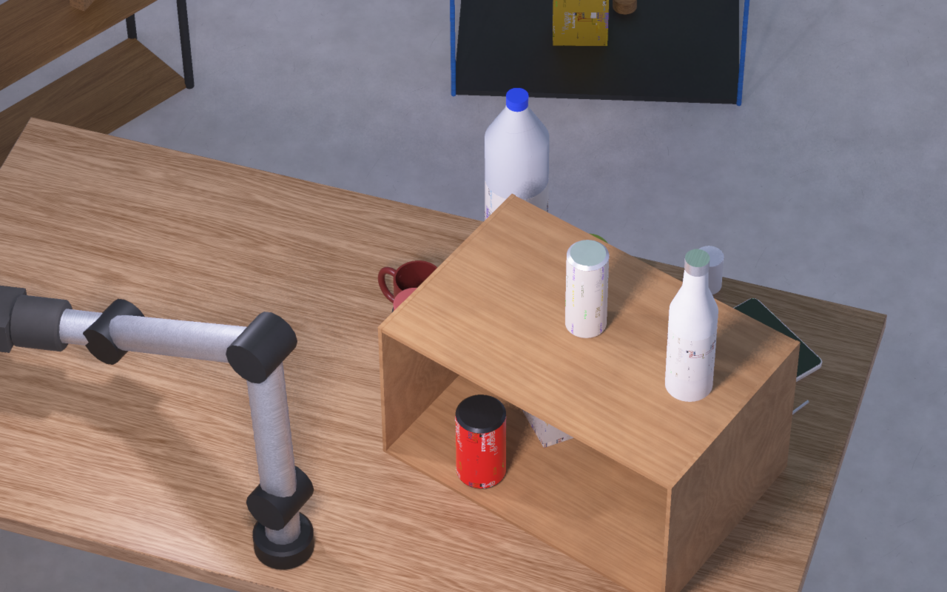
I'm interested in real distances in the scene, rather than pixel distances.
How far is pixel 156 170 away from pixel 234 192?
0.404ft

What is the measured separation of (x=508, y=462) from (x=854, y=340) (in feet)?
1.723

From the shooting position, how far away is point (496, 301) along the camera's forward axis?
13.303ft

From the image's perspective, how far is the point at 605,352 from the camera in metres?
3.995

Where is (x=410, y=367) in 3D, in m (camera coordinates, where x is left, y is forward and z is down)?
(0.083, 4.148, 0.094)

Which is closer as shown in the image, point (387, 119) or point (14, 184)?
point (14, 184)

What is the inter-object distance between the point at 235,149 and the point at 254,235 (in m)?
1.185

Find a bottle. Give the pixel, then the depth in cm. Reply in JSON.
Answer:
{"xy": [692, 333], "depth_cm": 384.4}

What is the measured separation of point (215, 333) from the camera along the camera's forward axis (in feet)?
12.734

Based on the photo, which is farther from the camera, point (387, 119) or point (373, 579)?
point (387, 119)

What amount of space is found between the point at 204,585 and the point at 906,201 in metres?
1.456

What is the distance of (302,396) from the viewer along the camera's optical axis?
4275mm

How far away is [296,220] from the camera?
4499 millimetres

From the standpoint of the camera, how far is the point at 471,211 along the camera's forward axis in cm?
553.7

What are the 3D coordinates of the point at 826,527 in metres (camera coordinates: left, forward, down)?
(-0.566, 5.057, 0.373)

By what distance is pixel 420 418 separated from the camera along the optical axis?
424.0cm

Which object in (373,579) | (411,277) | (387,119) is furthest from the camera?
(387,119)

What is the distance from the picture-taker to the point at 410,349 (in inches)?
162.34
